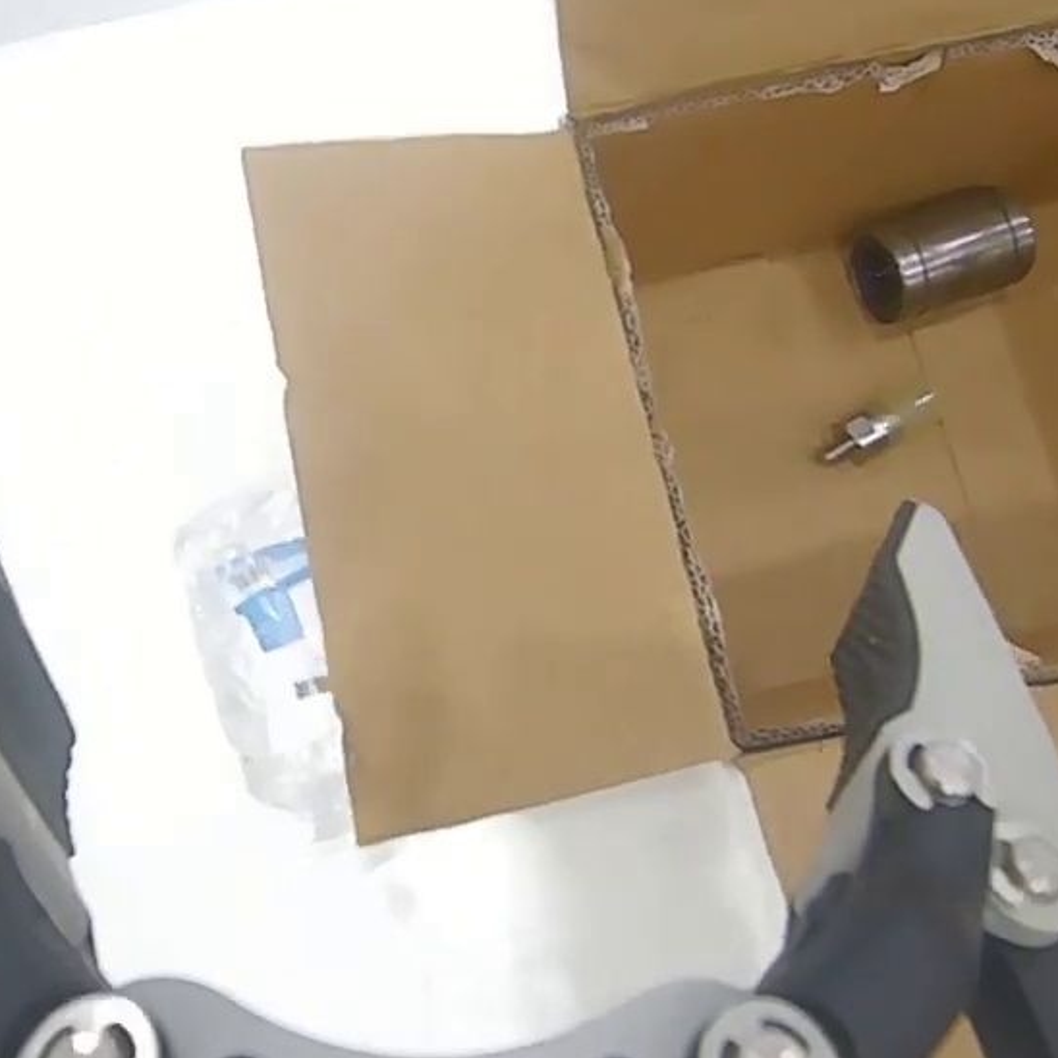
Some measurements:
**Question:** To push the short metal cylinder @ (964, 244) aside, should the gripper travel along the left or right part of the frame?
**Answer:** right

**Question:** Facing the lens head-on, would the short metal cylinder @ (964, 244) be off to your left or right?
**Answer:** left

